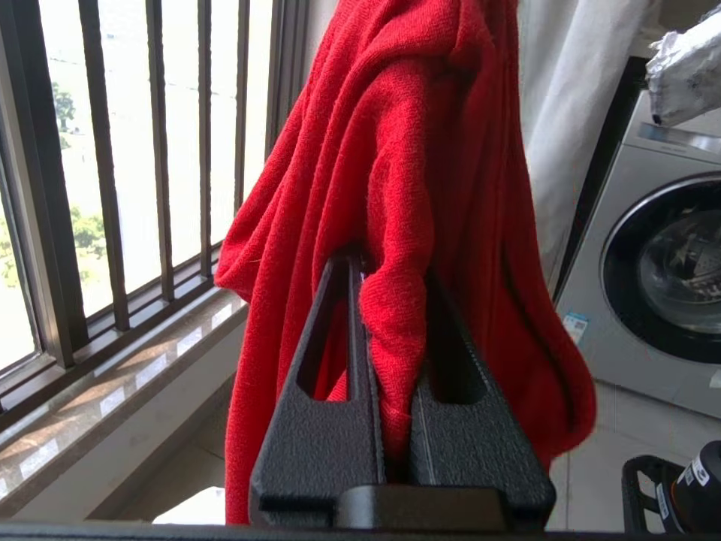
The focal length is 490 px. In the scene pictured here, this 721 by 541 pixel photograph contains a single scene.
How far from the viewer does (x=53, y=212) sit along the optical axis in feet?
2.485

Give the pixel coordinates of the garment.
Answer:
(393,150)

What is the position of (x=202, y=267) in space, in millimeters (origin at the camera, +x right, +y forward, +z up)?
(-382, 1155, 7)

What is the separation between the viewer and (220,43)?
3.486 ft

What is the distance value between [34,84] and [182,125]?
1.174ft

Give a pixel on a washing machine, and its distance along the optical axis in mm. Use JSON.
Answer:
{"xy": [701, 256], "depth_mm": 1367}

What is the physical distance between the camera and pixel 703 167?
125.5 centimetres

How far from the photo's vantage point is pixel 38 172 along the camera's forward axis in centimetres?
71.3

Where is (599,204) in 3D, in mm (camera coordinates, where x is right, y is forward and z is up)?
(612, 1287, 170)

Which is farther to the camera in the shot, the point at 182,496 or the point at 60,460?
the point at 182,496

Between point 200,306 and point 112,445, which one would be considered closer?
point 112,445

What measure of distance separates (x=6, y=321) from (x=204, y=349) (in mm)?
386

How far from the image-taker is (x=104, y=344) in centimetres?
89.5

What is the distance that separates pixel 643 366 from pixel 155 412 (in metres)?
1.298

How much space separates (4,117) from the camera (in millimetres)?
669

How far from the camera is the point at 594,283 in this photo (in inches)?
53.50

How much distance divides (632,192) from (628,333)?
1.294 ft

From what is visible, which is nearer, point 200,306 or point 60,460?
point 60,460

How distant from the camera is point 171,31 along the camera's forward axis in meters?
0.922
